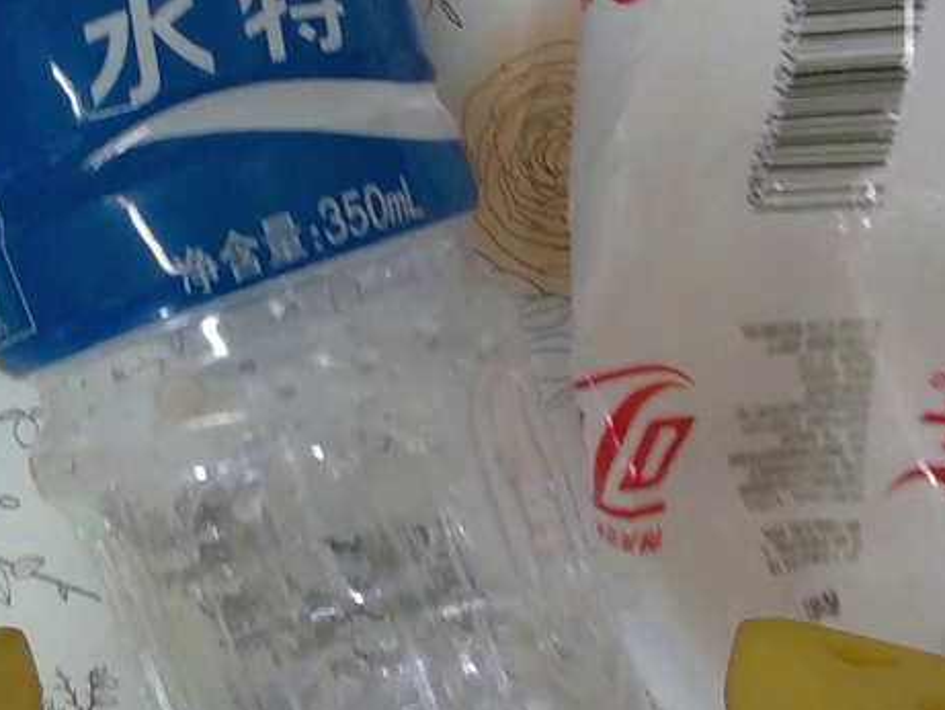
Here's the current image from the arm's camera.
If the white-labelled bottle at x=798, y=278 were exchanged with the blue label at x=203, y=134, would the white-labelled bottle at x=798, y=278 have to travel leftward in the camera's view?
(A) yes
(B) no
(A) yes
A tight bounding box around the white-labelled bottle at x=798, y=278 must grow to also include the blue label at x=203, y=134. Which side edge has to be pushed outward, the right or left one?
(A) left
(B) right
(A) left
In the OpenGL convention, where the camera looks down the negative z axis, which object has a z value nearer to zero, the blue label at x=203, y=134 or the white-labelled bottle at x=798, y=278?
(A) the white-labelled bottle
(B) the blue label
(B) the blue label
